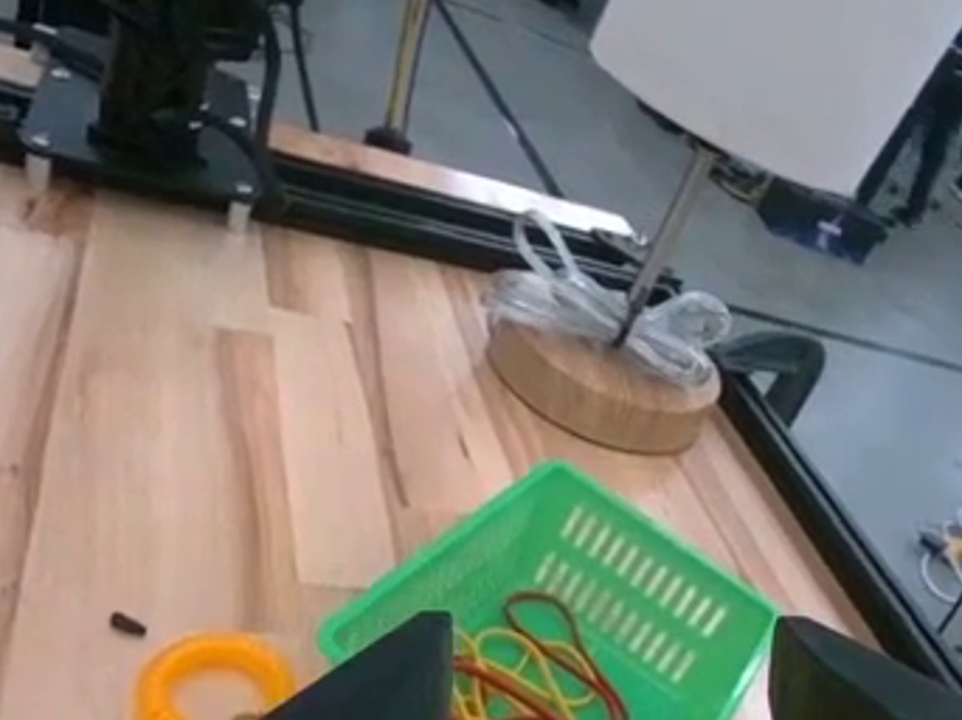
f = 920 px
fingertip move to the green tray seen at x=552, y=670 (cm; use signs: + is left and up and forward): (+1, -14, +22)
